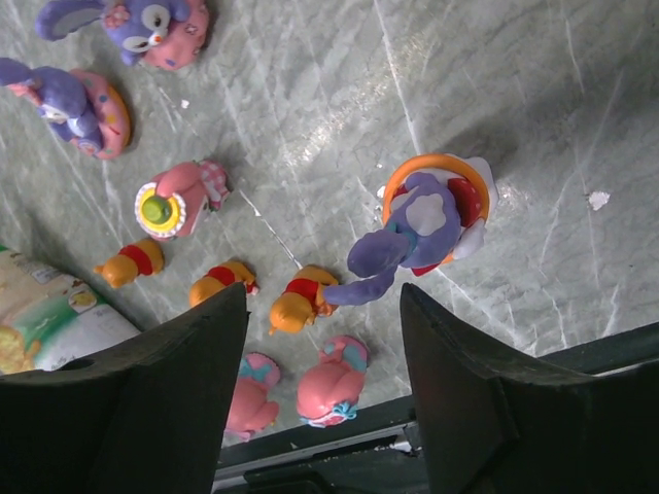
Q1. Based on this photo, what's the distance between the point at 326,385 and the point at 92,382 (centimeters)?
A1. About 21.1cm apart.

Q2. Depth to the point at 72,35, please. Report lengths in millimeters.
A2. Roughly 276mm.

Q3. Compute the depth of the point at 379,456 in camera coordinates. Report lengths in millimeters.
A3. Approximately 341mm.

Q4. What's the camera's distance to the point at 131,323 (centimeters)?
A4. I'd say 39.8cm.

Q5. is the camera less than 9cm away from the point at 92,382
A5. yep

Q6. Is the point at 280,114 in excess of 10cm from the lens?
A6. yep

